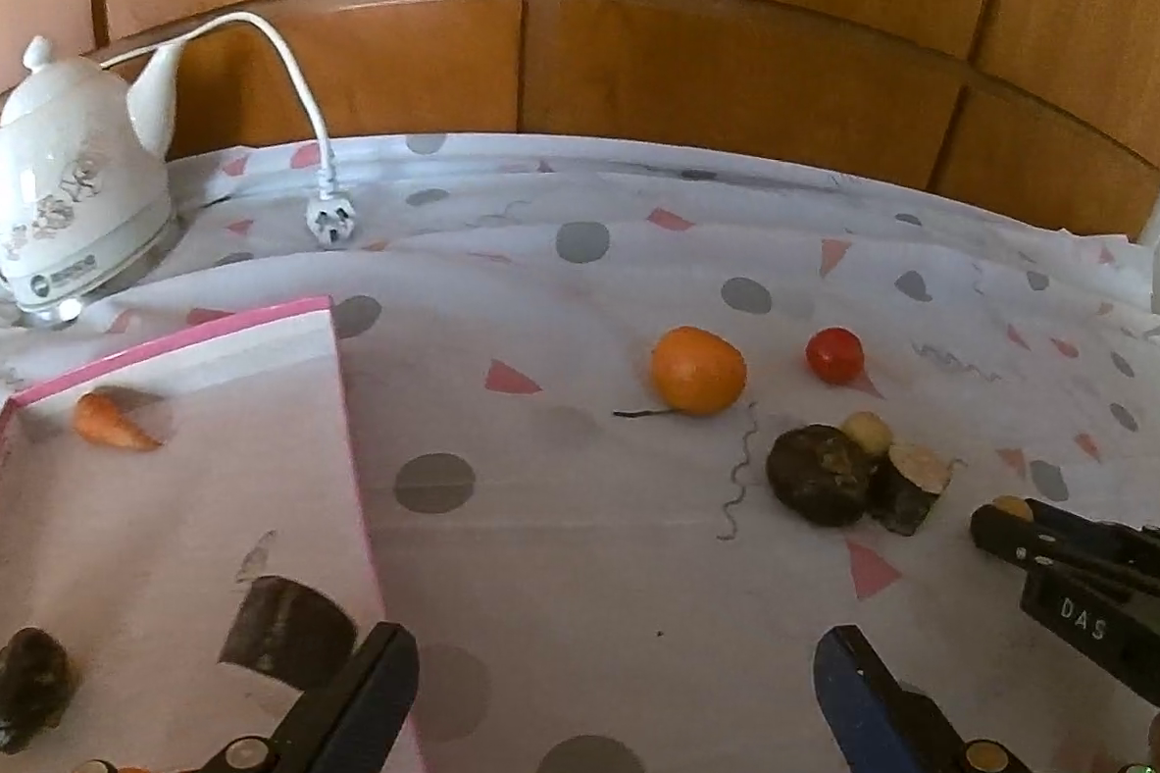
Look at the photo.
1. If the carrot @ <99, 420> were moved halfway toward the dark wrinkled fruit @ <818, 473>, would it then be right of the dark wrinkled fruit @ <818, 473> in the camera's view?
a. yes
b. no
b
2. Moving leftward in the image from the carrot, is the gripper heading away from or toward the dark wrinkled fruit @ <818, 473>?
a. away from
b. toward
a
